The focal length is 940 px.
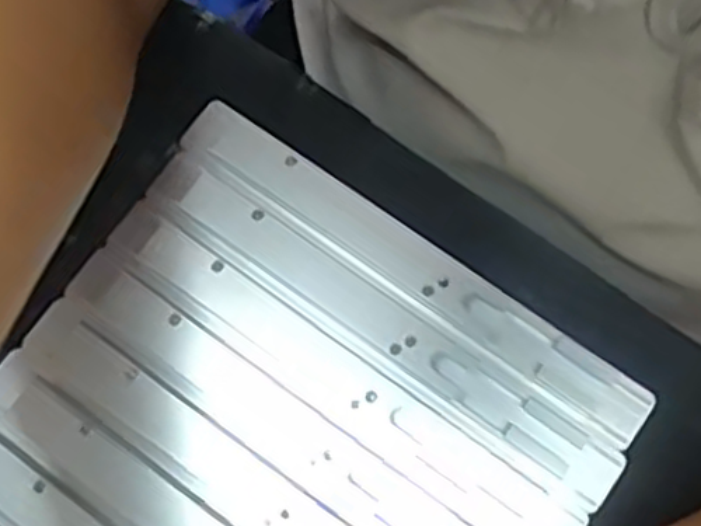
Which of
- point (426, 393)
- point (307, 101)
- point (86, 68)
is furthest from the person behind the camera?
point (307, 101)

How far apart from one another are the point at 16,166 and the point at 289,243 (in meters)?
0.12

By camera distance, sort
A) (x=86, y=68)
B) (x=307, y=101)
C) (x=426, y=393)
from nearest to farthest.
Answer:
(x=86, y=68), (x=426, y=393), (x=307, y=101)

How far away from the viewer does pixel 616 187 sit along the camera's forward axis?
1.186ft

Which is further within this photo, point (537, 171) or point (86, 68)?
point (537, 171)

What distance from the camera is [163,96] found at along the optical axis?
1.322 feet

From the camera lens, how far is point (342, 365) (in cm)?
35.7

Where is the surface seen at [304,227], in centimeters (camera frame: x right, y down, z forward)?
(-1.8, -1.4, 37.2)

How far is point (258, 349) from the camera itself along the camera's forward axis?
0.36 m

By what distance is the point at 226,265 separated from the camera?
14.55 inches

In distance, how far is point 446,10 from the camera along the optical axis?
0.36 m

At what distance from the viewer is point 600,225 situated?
1.234ft

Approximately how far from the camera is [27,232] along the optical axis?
0.27 m

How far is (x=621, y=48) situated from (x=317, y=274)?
143mm

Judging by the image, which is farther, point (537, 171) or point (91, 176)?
point (537, 171)

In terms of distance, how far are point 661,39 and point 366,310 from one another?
0.15 meters

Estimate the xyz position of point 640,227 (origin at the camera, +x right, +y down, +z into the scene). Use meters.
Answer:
(0.115, -0.014, 0.367)

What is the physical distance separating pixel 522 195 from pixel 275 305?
119mm

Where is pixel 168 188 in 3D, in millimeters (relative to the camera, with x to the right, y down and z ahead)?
(-75, -31, 389)

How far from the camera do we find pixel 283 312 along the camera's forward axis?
36.5 centimetres

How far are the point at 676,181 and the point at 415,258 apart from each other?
10.3 centimetres

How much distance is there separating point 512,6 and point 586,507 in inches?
7.41
